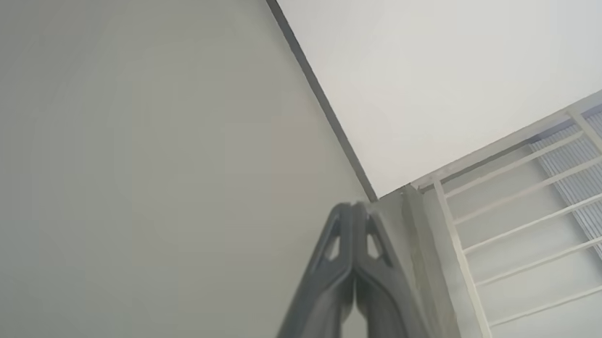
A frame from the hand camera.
<question>Estimate the distance from the camera to the white railing at (553, 271). Answer in a sentence.</question>
<answer>Looking through the camera, the white railing at (553, 271) is about 117.2 cm away.</answer>
<question>How far does the camera sit from the spot at (557, 315)? Answer in a sentence.</question>
<answer>Along the camera's viewing axis, the spot at (557, 315) is 110.5 cm out.</answer>
<question>Could you work out the distance between the white railing at (553, 271) and the spot at (557, 315)? Answer in a sentence.</question>
<answer>Taking depth into account, the white railing at (553, 271) and the spot at (557, 315) are 15.1 cm apart.</answer>
<question>So how far away from us is the spot at (570, 320) in this picture? Answer in a sentence.</question>
<answer>The camera is separated from the spot at (570, 320) by 107.1 cm.</answer>
<question>Less than 300 cm between the lens and the spot at (502, 164)?</question>
<answer>Yes.</answer>
<question>Judge whether the spot at (580, 268) lies more than 50 cm away from the camera.</question>
<answer>Yes.</answer>
<question>Kindly provide the distance between the spot at (570, 320) and the spot at (502, 164). Answer in a sentence.</question>
<answer>Taking depth into account, the spot at (570, 320) and the spot at (502, 164) are 70.4 cm apart.</answer>
<question>From the viewpoint of this shot, is the spot at (494, 304) under 250 cm away?</question>
<answer>Yes.</answer>
